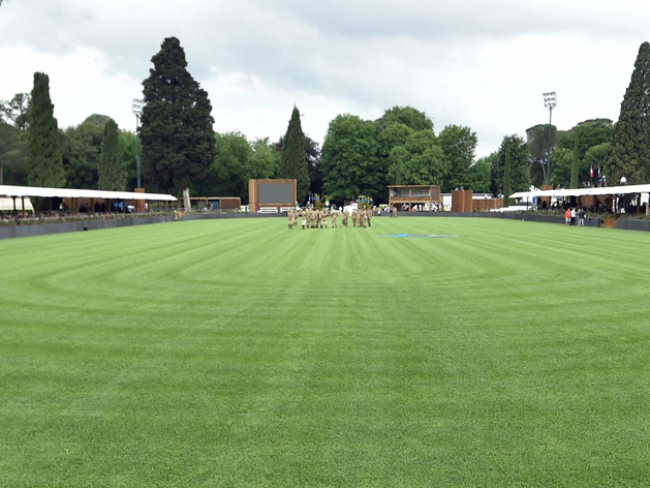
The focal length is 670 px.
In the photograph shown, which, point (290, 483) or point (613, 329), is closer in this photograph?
point (290, 483)

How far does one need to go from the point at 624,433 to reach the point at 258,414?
2.93m

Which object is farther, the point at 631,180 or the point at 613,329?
the point at 631,180

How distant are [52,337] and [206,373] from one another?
8.93 feet

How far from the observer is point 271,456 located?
4.79 m

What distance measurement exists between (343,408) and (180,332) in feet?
11.5

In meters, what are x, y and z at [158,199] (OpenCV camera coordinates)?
(-14.06, -3.68, 56.69)

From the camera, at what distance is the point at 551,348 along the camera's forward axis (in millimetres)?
7656

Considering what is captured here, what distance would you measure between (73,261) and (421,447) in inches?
585

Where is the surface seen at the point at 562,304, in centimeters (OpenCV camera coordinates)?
(368, 96, 1038)

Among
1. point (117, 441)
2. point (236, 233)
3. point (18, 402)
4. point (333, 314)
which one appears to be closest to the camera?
point (117, 441)

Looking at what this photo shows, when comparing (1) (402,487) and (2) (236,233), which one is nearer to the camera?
(1) (402,487)

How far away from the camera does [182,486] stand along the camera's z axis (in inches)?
169

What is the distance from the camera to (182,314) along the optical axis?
9.82 m

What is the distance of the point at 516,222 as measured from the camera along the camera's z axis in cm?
4565

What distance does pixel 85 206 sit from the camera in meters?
63.2

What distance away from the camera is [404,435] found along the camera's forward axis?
5.19 meters

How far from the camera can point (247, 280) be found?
13550 millimetres

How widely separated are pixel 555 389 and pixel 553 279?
7.38 meters

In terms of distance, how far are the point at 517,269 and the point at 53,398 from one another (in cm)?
1127

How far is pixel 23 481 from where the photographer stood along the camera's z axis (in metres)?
4.36

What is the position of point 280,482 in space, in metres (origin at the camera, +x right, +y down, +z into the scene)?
(-0.30, 1.58, 4.36)

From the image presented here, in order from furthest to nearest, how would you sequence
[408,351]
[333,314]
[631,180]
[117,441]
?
[631,180]
[333,314]
[408,351]
[117,441]
